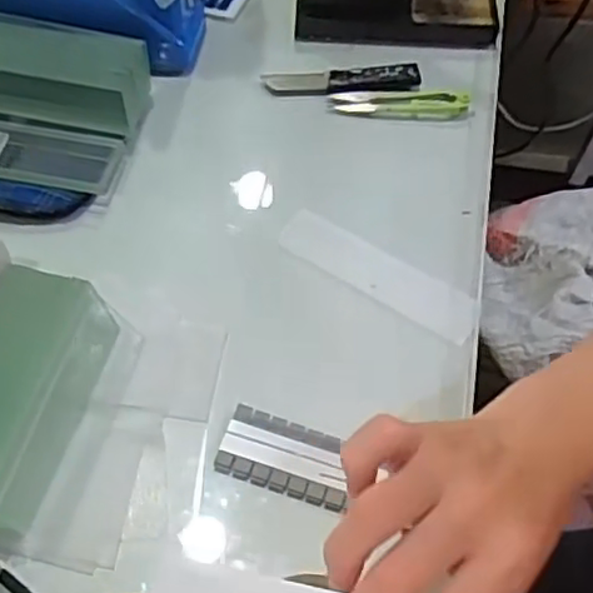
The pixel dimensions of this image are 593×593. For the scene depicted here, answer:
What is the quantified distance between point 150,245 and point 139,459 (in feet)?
0.530

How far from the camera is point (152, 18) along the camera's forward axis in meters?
0.579

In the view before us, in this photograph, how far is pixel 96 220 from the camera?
0.513 metres

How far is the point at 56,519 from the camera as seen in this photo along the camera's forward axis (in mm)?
383

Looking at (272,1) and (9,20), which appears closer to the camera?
(9,20)

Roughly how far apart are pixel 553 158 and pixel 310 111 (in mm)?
1147

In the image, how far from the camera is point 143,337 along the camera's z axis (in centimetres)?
45.0

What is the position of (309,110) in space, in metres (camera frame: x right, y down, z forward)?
(0.009, -0.140, 0.593)

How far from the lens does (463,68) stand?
2.082ft

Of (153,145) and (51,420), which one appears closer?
(51,420)

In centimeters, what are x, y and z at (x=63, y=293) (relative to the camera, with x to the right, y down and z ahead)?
(-13.6, -0.2, 43.0)

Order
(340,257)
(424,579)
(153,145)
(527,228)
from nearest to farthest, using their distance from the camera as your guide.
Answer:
(424,579) → (340,257) → (153,145) → (527,228)

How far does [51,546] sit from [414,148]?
0.381 metres

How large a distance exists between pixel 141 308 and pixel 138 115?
0.554 ft

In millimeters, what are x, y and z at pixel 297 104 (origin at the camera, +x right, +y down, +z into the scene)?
(-1, -145, 596)

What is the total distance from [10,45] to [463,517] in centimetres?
45.8

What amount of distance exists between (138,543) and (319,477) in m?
0.105

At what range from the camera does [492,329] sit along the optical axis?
34.86 inches

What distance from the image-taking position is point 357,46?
63.8cm

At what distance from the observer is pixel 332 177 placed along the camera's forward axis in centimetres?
54.9

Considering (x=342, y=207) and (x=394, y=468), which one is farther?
(x=342, y=207)

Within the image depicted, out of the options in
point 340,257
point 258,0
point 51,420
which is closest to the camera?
point 51,420

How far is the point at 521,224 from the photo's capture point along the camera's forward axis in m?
1.098
